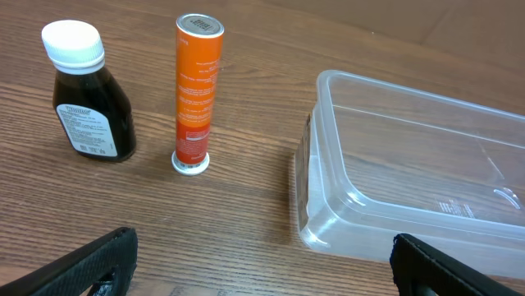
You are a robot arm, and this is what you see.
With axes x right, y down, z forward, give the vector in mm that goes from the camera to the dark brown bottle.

(-119, -29, 183)

